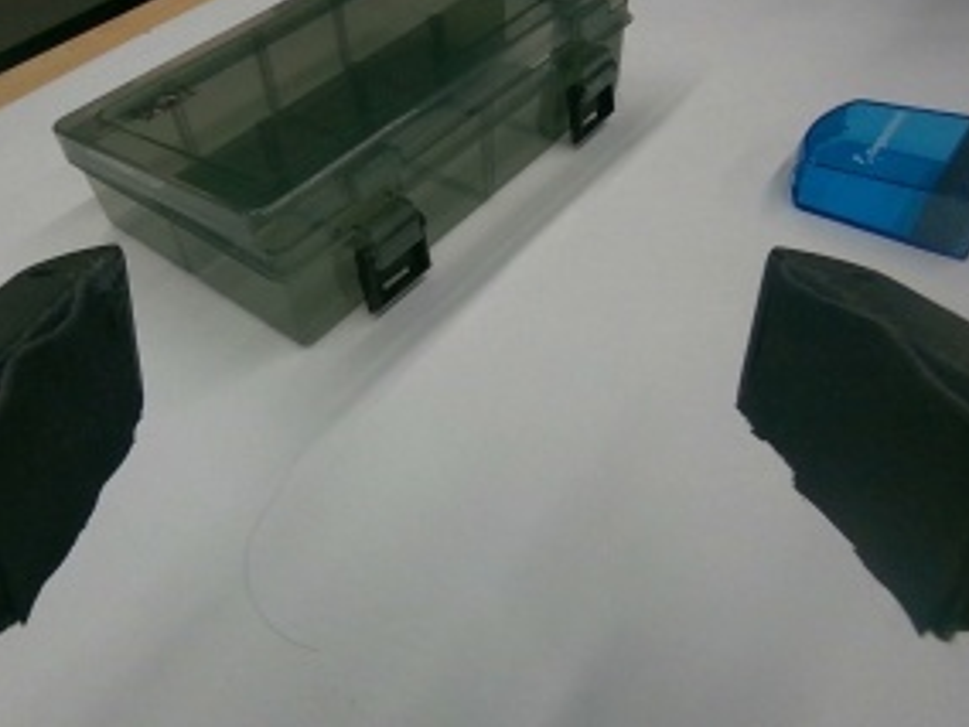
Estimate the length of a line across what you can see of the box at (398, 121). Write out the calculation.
Real size ≈ 20.7 cm
Opposite edges: (157, 247), (626, 3)
Apparent size = √((626 - 157)² + (247 - 3)²) = 529 px
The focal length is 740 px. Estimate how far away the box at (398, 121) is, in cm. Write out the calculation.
Distance = focal length · real size / apparent size = 740 · 20.7 / 529 = 29.0 cm
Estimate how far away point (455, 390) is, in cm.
22.0
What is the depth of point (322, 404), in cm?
22.3
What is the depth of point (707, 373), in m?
0.212
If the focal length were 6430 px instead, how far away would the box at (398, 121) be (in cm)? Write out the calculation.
Distance = focal length · real size / apparent size = 6430 · 20.7 / 529 = 251.6 cm
